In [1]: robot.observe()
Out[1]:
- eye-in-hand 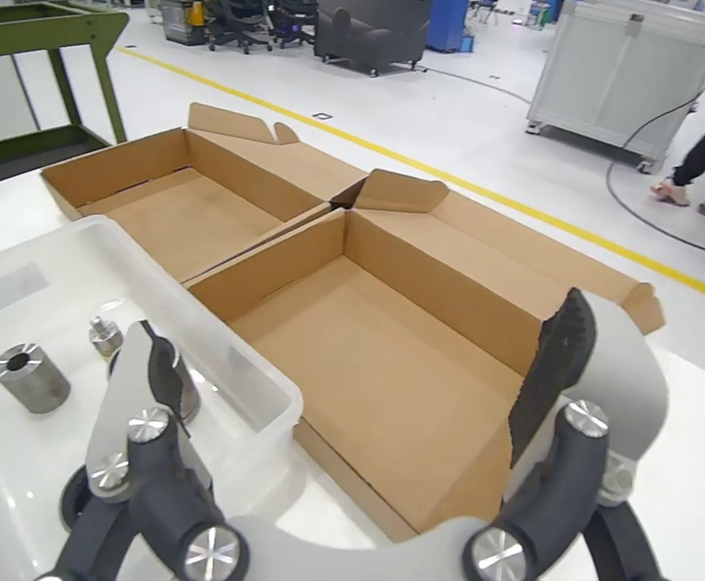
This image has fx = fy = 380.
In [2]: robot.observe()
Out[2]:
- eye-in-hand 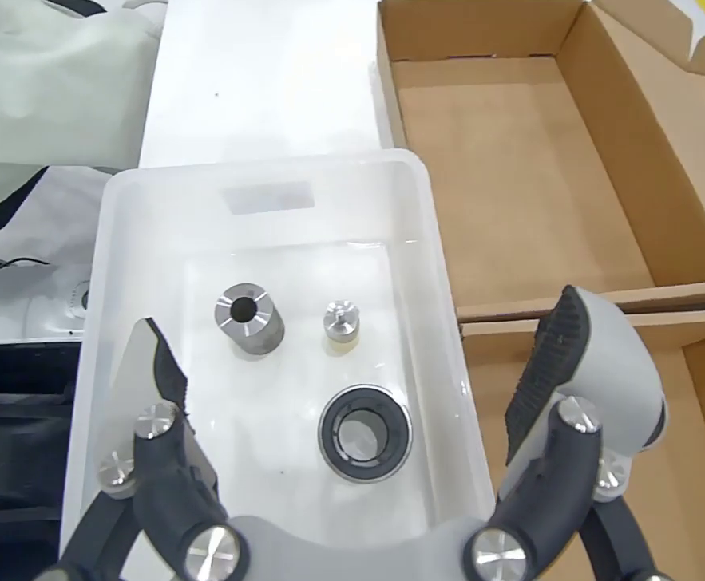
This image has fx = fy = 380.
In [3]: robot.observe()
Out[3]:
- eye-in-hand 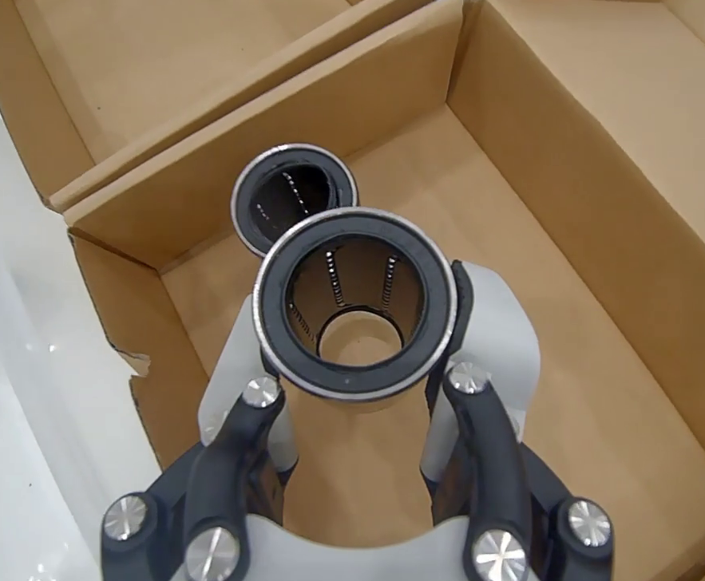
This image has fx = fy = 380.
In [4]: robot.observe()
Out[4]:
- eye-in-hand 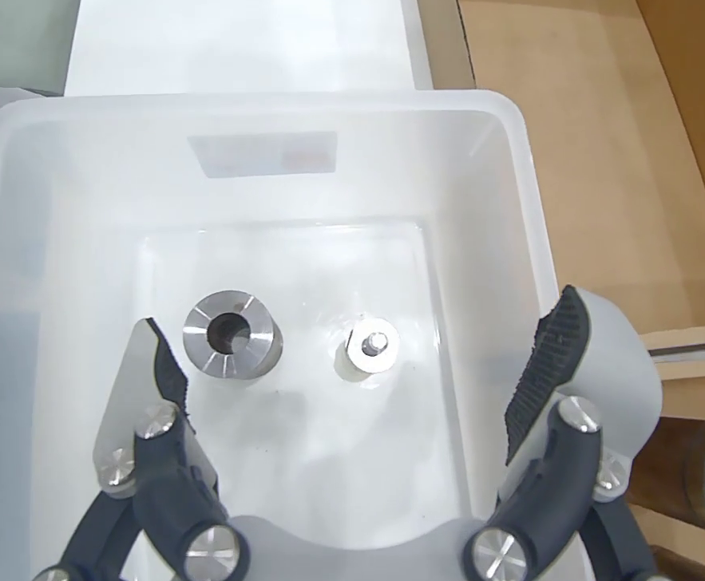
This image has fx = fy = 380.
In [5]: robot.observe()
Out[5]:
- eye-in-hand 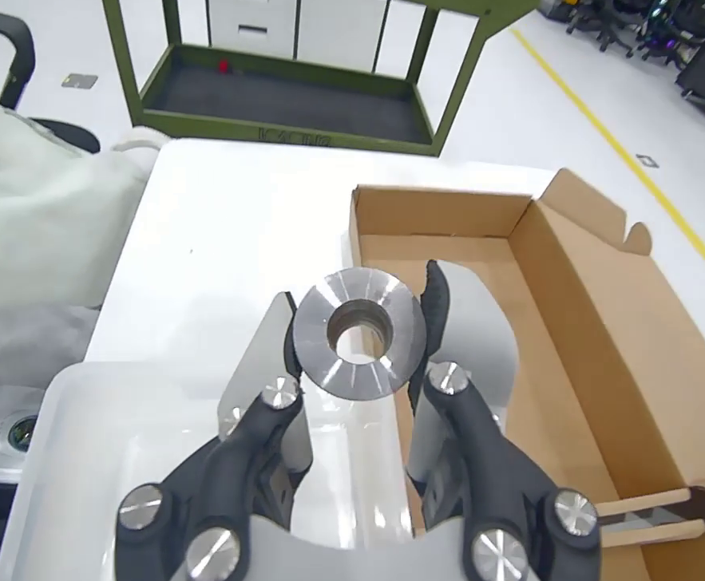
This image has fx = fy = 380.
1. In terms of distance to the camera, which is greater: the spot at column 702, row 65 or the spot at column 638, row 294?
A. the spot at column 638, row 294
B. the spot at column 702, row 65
B
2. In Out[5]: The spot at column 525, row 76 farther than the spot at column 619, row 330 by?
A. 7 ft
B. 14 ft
A
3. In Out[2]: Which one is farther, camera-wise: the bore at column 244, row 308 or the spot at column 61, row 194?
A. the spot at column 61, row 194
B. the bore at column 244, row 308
A
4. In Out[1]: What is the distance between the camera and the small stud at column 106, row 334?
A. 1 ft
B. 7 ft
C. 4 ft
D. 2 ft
A
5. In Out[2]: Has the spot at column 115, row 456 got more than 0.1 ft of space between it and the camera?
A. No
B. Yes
B
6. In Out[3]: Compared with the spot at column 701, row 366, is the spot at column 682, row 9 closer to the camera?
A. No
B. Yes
A
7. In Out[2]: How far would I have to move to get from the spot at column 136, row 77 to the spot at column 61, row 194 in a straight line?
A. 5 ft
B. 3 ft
B
